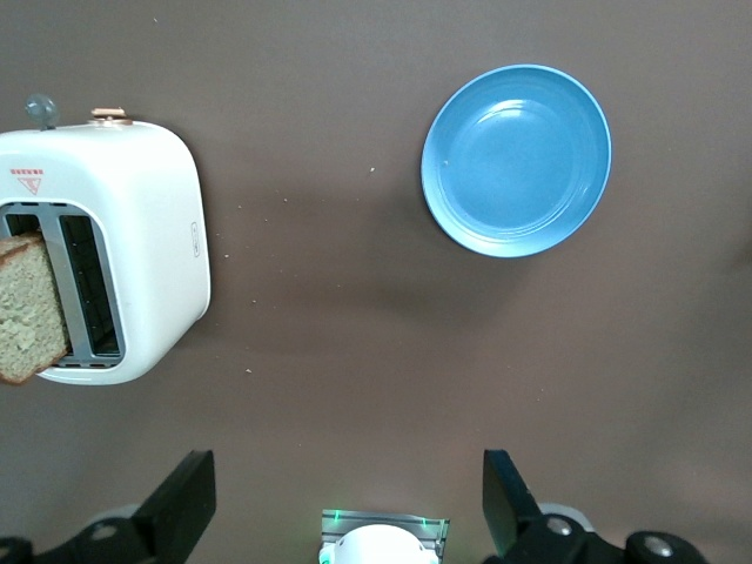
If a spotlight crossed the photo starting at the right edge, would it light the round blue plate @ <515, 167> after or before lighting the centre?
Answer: before
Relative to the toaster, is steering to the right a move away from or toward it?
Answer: away from
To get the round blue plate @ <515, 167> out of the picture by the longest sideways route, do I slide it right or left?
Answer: left
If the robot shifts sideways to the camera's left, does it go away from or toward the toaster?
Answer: toward
